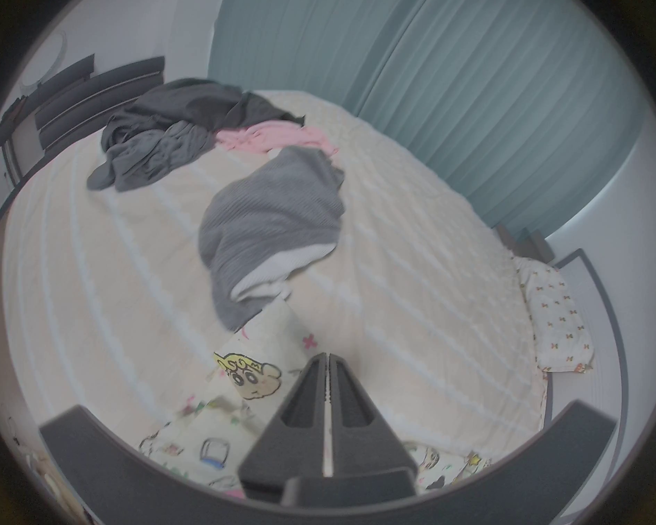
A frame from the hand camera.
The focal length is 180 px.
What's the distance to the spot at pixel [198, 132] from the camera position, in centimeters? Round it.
25
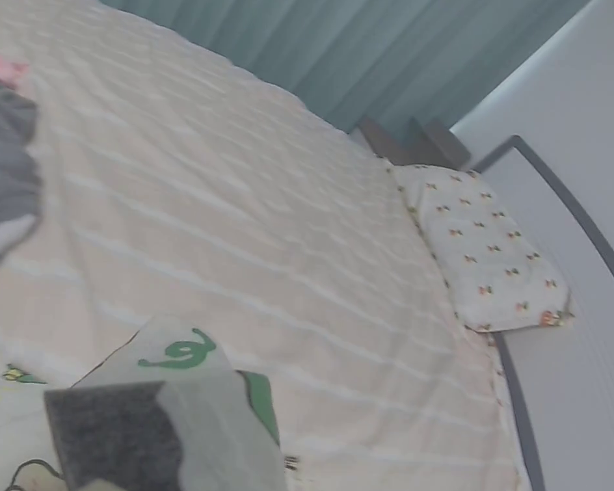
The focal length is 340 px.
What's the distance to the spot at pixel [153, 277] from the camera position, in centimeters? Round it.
32
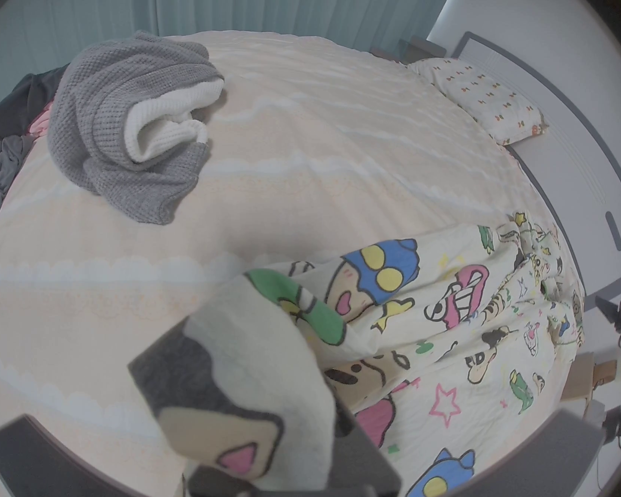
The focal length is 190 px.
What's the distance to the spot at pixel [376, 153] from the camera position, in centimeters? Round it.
17
